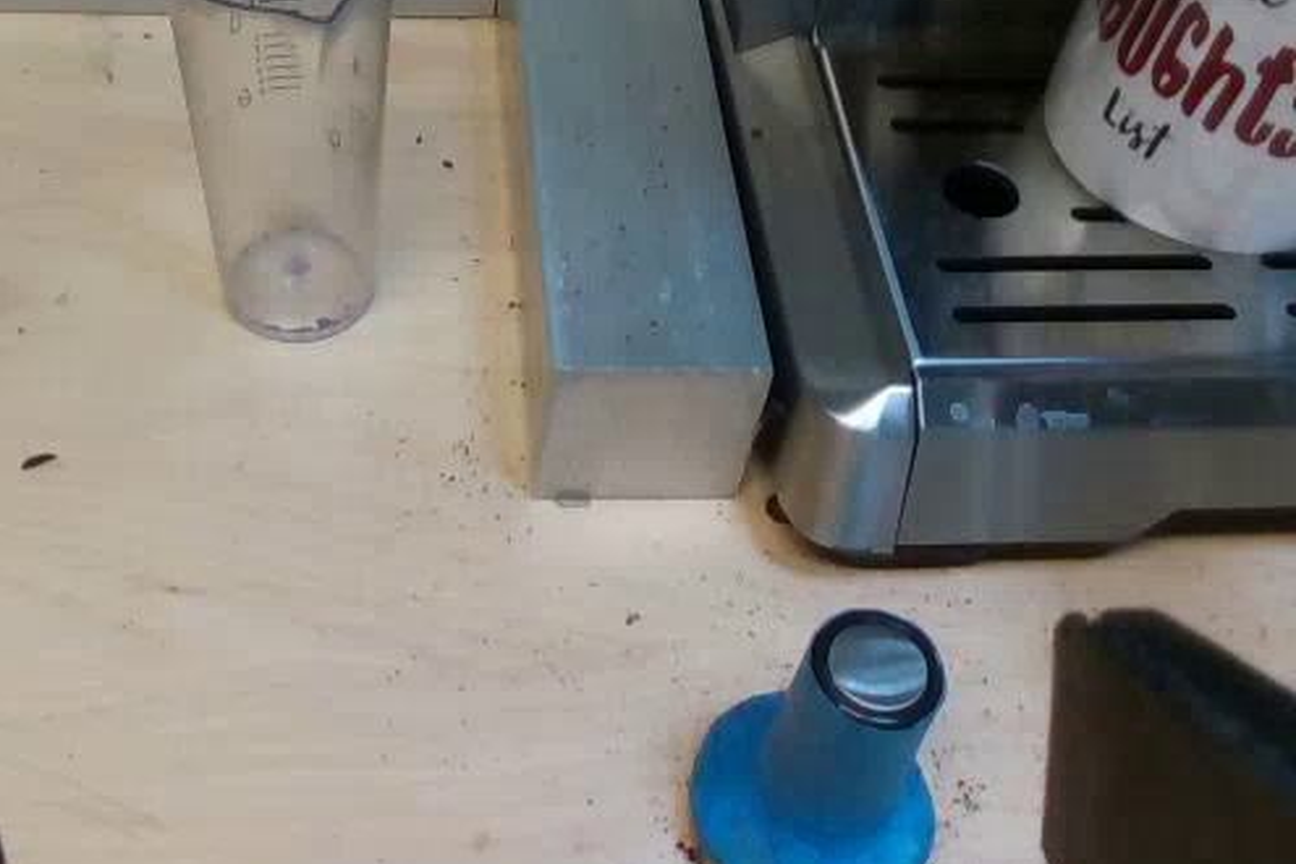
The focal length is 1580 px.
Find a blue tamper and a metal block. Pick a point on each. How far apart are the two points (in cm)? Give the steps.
Blue tamper: at (820, 776), depth ≈ 29.4 cm
Metal block: at (629, 176), depth ≈ 38.3 cm
Offset in the image plane ≈ 12.6 cm
Depth offset = 38.3 − 29.4 = 8.9 cm
Total distance = √(offset in the image plane² + depth offset²) = √(12.6² + 8.9²) = 15.4 cm
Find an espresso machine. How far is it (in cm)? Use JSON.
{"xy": [878, 121], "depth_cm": 39.4}
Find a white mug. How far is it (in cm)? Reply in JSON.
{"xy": [1192, 27], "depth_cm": 33.8}
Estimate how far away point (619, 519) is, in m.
0.38
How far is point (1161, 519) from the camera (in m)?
0.37
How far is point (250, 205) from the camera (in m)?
0.37
